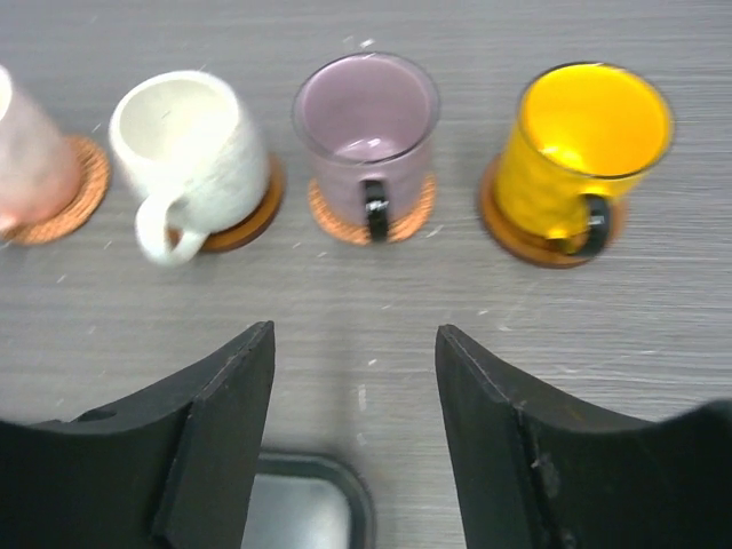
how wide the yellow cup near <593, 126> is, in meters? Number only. 0.078
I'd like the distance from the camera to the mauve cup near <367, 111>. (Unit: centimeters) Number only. 33.3
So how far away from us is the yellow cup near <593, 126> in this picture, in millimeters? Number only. 304
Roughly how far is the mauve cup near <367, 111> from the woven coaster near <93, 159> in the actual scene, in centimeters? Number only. 24.0
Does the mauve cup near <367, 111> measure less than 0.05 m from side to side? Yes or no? No
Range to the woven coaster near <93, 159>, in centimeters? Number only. 38.1
